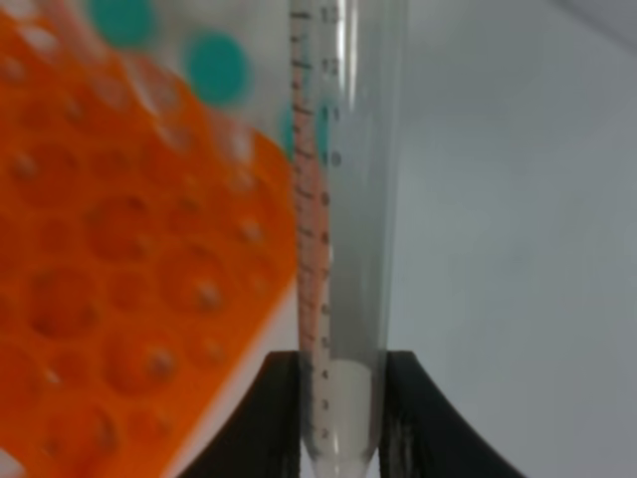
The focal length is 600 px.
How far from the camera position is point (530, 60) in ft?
1.19

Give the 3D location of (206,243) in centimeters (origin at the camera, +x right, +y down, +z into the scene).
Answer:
(-5.1, 0.1, 27.0)

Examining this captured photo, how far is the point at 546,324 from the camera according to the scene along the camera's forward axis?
320mm

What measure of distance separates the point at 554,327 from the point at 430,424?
256 millimetres

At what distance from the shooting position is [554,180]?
0.34 meters

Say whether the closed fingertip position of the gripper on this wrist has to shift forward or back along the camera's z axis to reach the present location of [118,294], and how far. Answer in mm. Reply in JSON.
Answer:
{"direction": "forward", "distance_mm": 127}

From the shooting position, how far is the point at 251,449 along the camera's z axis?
84mm

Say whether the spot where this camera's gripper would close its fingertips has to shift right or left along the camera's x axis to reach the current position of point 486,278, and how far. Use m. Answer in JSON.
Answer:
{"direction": "right", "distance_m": 0.085}

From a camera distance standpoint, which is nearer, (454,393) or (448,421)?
(448,421)

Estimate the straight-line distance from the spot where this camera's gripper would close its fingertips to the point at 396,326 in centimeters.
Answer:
19.4

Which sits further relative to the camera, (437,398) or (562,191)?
(562,191)

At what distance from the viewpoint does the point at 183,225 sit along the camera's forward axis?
0.878 feet

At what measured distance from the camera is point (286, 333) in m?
0.30

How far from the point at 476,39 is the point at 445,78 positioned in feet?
0.11

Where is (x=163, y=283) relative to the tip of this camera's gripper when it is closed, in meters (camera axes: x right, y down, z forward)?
(-0.068, -0.012, 0.135)

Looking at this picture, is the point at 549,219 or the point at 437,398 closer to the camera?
the point at 437,398

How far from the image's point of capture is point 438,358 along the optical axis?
0.31m

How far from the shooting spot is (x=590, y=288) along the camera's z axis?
328 mm

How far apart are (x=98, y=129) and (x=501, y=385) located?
228mm

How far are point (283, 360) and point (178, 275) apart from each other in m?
0.16

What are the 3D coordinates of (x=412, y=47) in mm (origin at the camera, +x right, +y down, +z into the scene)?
(53, -112, 353)

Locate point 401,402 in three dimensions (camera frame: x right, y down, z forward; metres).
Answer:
(0.013, 0.025, 0.095)

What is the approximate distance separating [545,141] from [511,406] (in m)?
0.15

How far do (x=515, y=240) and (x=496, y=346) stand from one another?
59 mm

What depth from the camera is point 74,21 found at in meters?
0.27
